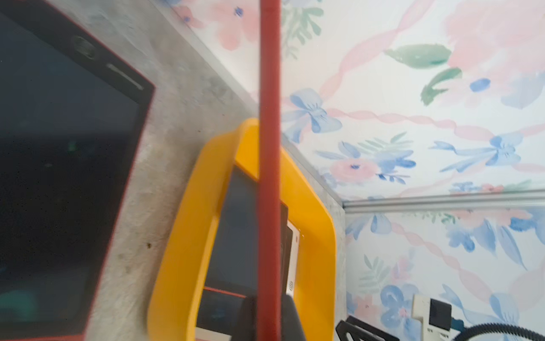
The distance between the lens and point <99, 82> is 236 mm.
The distance between the lens and point <258, 312> is 68 mm.
As for point <221, 25> and point <408, 259>, the farther away is point <408, 259>.
Seen from the camera, point <327, 77> lies further off than point <52, 203> by about 238 mm.
